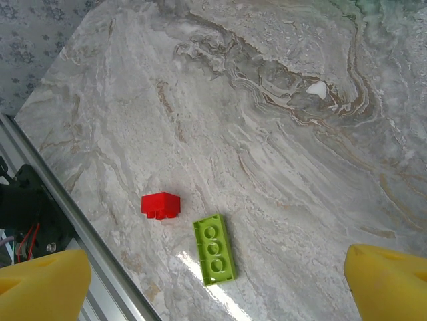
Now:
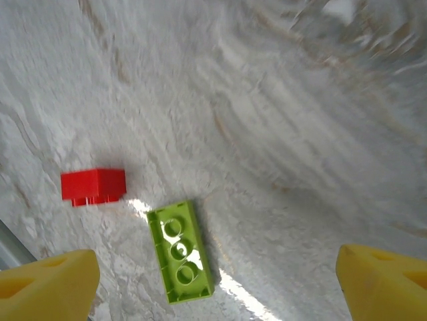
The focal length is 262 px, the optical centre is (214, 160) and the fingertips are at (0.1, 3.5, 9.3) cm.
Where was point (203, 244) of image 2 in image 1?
[230, 245]
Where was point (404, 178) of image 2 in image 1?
[367, 195]
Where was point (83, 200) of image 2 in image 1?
[154, 214]
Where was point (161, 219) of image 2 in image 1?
[202, 227]
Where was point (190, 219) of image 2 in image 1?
[221, 227]
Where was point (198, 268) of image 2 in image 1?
[225, 261]
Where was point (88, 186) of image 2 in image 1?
[157, 203]
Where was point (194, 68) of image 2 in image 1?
[226, 131]
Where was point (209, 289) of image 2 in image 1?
[233, 276]
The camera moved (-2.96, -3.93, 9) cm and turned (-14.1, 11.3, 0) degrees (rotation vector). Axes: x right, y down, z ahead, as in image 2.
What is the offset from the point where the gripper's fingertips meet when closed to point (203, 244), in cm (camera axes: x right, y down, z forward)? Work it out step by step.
Same point in image 1: (230, 245)
Lens distortion: small
With the camera's turn undone = (230, 245) rotated by (14.1, -11.3, 0) degrees = (178, 178)
Parallax in y = 178 - 244 = -66 px
Pixels from centre = 178 - 160 = 18 px
Depth = (focal length × move down - pixels from centre × move ahead) / parallax = (262 × (-3.93) - 18 × 9) / (-66) = (-1029.66 - 162) / (-66) = -1191.66 / (-66) = 18.1 cm
Right of the camera = (x - centre x) × depth / focal length = (203 - 214) × 18.1 / 262 = -0.8 cm
Down from the camera = (y - centre y) × depth / focal length = (244 - 160) × 18.1 / 262 = 5.8 cm
From the fingertips = (right, down, depth) - fingertips = (-0.8, 5.8, 18.1) - (0.1, 3.5, 9.3) = (-0.9, 2.3, 8.8) cm
Would closing now pinch that exact spot? no
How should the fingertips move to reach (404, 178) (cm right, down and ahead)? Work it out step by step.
Same point in image 1: (367, 195)
Lens distortion: small
With the camera's turn undone = (367, 195) rotated by (14.1, -11.3, 0) degrees = (304, 130)
Parallax in x = 304 - 404 = -100 px
Pixels from centre = 304 - 214 = 90 px
Depth = (focal length × move right - pixels from centre × move ahead) / parallax = (262 × (-2.96) - 90 × 9) / (-100) = (-775.52 - 810) / (-100) = -1585.52 / (-100) = 15.9 cm
Right of the camera ≈ 11.7 cm
Down from the camera ≈ 1.1 cm
From the fingertips = (right, down, depth) - fingertips = (11.7, 1.1, 15.9) - (0.1, 3.5, 9.3) = (11.6, -2.4, 6.6) cm
Would closing now pinch that exact spot? no
